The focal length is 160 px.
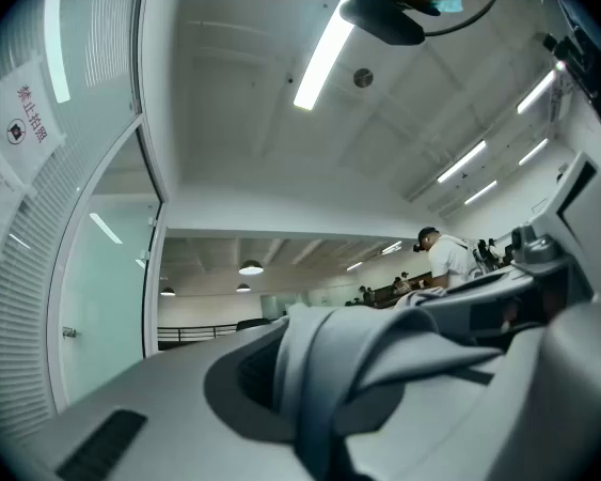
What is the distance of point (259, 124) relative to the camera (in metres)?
2.06

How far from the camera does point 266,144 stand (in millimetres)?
2484

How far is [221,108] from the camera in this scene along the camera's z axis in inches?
67.18

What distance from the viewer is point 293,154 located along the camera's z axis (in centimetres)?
276.9

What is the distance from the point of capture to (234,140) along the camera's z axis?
2.19 m

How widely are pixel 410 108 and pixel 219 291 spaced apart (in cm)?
816.4

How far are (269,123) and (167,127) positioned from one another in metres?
1.44

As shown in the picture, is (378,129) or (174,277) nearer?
(378,129)

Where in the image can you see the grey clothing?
[330, 381]

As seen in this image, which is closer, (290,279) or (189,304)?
(189,304)

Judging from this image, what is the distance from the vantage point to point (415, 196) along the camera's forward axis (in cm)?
397.0

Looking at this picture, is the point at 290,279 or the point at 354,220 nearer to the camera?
the point at 354,220

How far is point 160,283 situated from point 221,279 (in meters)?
2.63

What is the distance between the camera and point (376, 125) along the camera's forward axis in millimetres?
2361

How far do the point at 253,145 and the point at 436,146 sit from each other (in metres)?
3.92

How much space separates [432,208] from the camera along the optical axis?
15.193 ft

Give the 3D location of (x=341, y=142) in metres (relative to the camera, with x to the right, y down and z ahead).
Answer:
(0.743, -1.801, 2.661)

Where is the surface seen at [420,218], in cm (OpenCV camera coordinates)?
(347.8, -64.9, 404.8)
